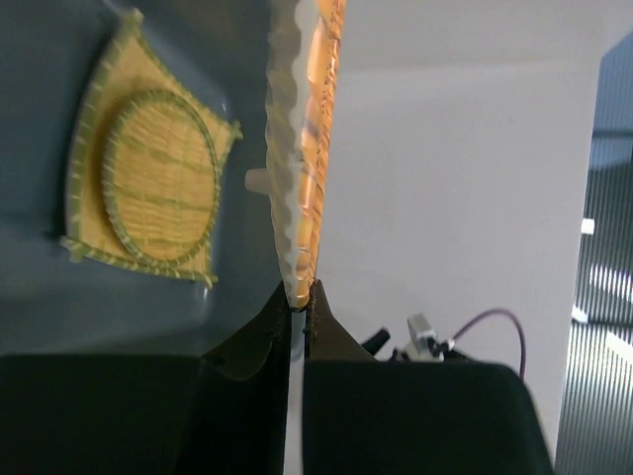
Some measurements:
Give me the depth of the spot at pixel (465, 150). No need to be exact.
Approx. 72 cm

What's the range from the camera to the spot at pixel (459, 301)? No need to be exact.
Approx. 75 cm

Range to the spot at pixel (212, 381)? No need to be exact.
Approx. 4 cm

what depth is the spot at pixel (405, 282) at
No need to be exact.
Approx. 77 cm

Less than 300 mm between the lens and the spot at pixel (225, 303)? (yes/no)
No

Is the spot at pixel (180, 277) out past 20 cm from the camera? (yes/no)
Yes

